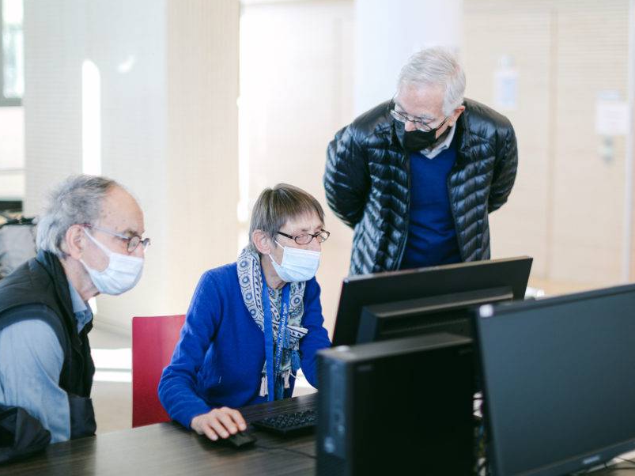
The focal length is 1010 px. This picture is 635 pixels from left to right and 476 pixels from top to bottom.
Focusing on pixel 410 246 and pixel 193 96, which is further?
pixel 193 96

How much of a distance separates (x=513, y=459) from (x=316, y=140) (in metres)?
8.45

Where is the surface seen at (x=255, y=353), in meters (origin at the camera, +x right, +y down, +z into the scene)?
(-0.17, 0.31, 2.75)

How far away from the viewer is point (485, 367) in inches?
69.6

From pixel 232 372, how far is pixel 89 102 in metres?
4.20

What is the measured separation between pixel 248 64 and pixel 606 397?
9.23 metres

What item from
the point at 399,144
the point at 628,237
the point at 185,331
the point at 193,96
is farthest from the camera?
the point at 628,237

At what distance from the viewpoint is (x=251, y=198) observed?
10.9 meters

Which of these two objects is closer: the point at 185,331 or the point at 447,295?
the point at 447,295

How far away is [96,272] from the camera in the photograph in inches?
96.8

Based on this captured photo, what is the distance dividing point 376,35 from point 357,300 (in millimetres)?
3384

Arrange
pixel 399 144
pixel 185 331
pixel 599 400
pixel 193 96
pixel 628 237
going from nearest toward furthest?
pixel 599 400 → pixel 185 331 → pixel 399 144 → pixel 193 96 → pixel 628 237

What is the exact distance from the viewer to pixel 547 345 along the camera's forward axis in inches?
73.9

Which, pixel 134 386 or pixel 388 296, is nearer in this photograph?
pixel 388 296

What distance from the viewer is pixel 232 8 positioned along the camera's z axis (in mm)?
6125

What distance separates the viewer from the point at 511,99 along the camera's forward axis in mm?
8346

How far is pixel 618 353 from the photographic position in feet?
6.66

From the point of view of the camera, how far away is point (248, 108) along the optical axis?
1088 cm

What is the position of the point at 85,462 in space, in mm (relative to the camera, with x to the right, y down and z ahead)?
(-500, 482, 2196)

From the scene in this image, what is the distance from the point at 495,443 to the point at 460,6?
153 inches

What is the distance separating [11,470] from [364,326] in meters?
0.79

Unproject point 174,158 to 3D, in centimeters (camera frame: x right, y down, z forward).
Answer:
(-85, -47, 604)

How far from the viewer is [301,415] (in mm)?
2482
